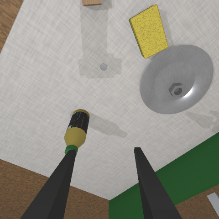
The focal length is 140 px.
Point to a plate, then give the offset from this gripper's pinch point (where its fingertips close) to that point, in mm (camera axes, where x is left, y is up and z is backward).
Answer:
(174, 70), offset (-195, 160, -240)

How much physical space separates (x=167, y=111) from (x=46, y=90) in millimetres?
396

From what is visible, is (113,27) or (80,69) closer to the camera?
(113,27)

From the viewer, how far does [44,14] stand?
326 millimetres

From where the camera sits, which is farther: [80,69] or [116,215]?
[116,215]

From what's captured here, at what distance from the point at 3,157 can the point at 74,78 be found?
1.549 ft

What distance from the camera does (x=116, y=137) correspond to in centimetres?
53.7

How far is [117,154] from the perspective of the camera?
58.7 cm

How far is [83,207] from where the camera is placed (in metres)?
2.23

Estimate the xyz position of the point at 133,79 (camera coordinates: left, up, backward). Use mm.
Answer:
(-72, 90, -411)

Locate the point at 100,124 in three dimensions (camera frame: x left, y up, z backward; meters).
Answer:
(0.033, -0.054, -0.500)

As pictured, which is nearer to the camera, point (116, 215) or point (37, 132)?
point (37, 132)

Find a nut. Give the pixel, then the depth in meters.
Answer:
(179, 91), 0.420 meters

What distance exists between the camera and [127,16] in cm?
32.8

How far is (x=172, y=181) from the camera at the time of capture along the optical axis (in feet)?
1.86

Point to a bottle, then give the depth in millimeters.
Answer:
(76, 130), 374 millimeters

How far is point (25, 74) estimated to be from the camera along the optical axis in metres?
0.40

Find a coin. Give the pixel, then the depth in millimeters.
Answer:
[103,67], 389 millimeters

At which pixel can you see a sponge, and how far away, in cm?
[149, 31], 31.4 cm

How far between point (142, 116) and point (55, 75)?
12.37 inches

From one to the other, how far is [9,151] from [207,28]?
0.79 m

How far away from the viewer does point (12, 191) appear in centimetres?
192.1
